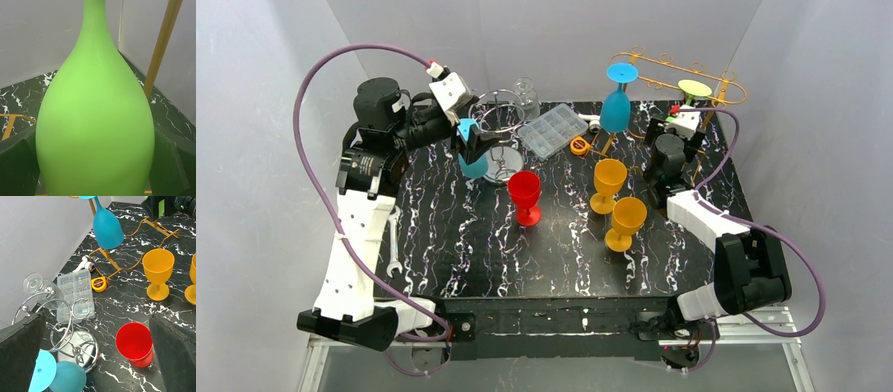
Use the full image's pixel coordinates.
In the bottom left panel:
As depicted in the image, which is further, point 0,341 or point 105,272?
point 105,272

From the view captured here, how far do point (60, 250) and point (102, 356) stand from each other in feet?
1.552

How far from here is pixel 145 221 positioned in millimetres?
740

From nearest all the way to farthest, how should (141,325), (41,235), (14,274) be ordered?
(141,325) → (14,274) → (41,235)

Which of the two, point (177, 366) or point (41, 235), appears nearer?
point (177, 366)

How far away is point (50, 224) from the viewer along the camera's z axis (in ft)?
2.228

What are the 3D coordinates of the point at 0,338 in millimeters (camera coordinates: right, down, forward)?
(-49, 22, 88)

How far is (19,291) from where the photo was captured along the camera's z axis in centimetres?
65.2

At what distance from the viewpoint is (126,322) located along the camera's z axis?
590mm

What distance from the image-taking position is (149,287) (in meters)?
0.625

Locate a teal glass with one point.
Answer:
[66, 379]

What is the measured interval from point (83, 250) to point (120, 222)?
0.229 metres

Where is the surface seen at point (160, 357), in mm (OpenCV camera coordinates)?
(44, 45, 123)

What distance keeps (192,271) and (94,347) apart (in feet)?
1.185

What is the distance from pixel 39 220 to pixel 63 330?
0.405 m

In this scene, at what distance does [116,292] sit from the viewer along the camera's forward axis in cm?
65.7

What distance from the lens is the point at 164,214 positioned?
1.508 ft

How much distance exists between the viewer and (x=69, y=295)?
25.61 inches
